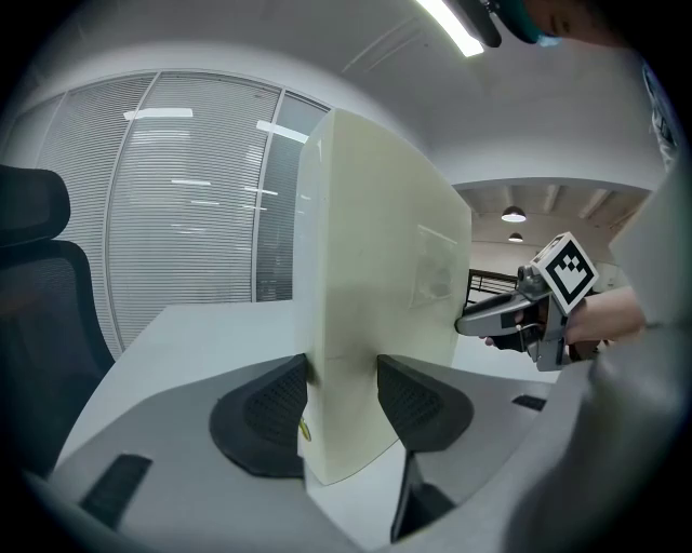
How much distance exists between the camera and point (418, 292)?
117 millimetres

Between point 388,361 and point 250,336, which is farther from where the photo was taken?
point 250,336

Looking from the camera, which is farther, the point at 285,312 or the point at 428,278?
the point at 285,312

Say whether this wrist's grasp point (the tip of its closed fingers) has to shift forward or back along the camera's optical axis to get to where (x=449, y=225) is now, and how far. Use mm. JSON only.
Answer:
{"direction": "forward", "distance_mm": 21}

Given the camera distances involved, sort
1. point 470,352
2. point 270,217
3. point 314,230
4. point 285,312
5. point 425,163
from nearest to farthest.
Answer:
point 314,230 < point 425,163 < point 470,352 < point 285,312 < point 270,217

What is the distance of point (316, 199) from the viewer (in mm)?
78

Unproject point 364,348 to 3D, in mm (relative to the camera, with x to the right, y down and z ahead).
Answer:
(13, 45, 98)

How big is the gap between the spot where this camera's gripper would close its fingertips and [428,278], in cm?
8.0

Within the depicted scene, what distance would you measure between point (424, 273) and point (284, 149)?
4.663ft

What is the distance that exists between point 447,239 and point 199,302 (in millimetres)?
1285

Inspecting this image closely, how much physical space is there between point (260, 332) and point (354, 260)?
0.454m

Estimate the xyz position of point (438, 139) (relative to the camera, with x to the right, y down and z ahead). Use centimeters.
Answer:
(148.6, -219.0, 191.7)

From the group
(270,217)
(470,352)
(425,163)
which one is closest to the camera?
(425,163)

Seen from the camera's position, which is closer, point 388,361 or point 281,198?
point 388,361

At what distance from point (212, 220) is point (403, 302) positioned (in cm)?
120.9

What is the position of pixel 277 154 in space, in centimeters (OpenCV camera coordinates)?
(-50.0, -91.2, 99.4)

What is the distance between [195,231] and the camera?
789 millimetres

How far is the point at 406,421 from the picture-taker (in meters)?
0.063

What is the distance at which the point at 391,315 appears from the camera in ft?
0.348

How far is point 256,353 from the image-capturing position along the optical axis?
0.329 metres

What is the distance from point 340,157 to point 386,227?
48 millimetres

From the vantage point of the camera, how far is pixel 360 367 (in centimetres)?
9.8

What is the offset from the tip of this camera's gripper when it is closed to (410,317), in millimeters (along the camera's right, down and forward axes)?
(41, -24, 6)

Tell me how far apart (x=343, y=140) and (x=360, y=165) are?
1.7 centimetres

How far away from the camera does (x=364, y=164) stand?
8.3 cm

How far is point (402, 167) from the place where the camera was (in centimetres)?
9.8

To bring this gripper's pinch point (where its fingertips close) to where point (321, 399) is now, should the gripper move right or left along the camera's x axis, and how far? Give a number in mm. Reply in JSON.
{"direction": "left", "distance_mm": 22}
